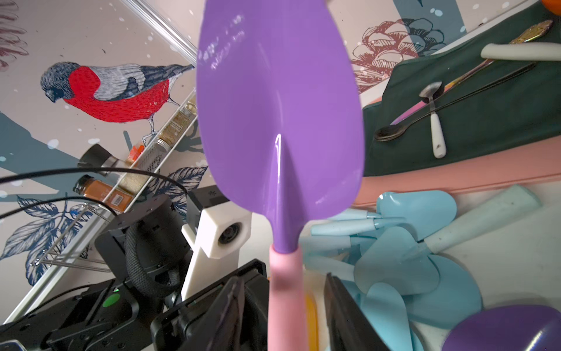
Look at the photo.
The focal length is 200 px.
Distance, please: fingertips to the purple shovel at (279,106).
about 8 cm
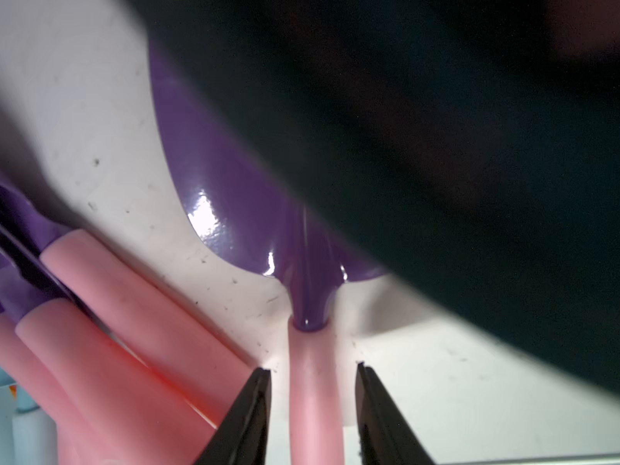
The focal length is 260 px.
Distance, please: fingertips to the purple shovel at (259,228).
about 5 cm
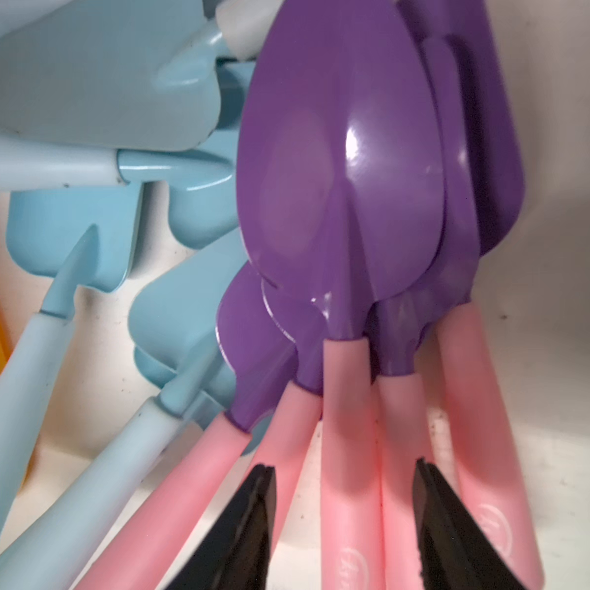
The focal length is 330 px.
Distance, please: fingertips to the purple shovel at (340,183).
about 8 cm
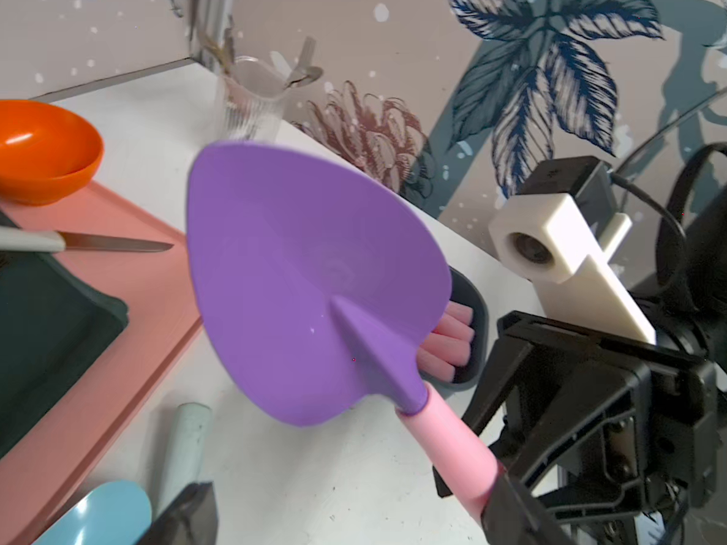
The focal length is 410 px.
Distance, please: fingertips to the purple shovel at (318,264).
about 6 cm
